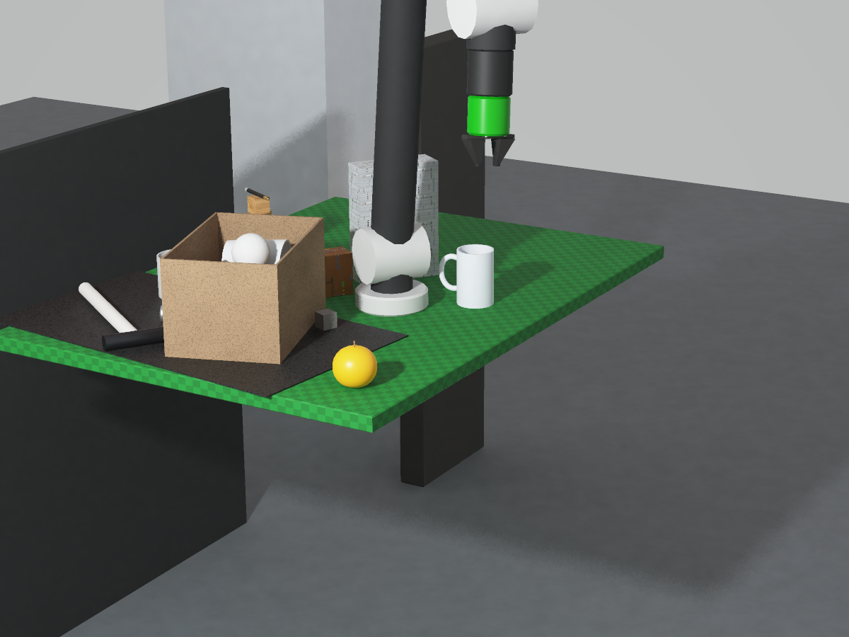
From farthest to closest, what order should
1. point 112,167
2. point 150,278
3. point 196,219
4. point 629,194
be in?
point 629,194
point 196,219
point 112,167
point 150,278

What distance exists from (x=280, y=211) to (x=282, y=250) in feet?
7.615

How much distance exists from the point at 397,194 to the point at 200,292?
1.350ft

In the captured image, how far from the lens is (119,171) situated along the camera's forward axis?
393.3 cm

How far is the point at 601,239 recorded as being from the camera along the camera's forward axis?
12.437ft

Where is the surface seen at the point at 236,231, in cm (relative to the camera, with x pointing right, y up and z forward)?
(-33.6, 15.5, 334.9)

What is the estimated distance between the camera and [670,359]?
565.5 cm

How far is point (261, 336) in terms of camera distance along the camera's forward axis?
3077mm

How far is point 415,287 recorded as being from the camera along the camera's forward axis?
132.95 inches

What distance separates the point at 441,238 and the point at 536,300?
1.481 ft

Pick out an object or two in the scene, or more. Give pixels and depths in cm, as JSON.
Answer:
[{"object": "mug", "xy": [472, 275], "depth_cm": 334.9}]

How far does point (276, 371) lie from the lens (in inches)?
120.09

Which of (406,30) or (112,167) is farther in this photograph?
(112,167)

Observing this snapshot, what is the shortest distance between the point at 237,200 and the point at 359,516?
1450 millimetres

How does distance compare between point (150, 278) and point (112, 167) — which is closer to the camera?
point (150, 278)

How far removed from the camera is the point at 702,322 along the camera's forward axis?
5985mm

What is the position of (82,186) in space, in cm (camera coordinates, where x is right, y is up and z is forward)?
(-70.2, 27.1, 383.8)

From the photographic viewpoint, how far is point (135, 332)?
3.166 metres
